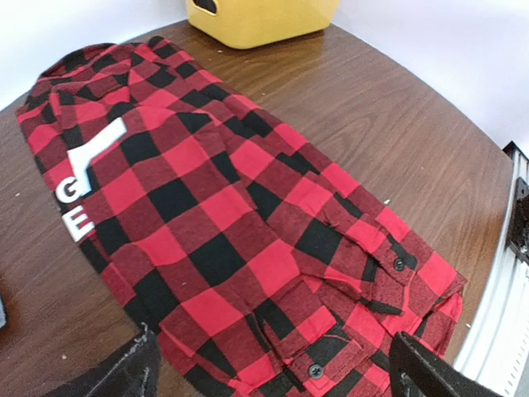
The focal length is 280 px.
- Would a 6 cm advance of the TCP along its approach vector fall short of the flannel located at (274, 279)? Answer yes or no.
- yes
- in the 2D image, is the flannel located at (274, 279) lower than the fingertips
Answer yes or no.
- No.
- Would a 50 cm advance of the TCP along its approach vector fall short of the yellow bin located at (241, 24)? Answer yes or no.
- no
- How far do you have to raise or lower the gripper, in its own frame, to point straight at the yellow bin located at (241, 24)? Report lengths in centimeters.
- The up/down offset of the yellow bin located at (241, 24) from the tool axis, in the tool frame, is 19.4 cm up.
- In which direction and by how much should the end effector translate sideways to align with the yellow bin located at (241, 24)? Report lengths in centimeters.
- The lateral shift required before the jaws line up with the yellow bin located at (241, 24) is 5.1 cm to the left.
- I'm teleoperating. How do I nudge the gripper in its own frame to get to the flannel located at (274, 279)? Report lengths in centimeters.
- Using the gripper's own axes, the move from the fingertips to the flannel located at (274, 279) is 0.1 cm to the right, 6.6 cm down and 12.4 cm forward.
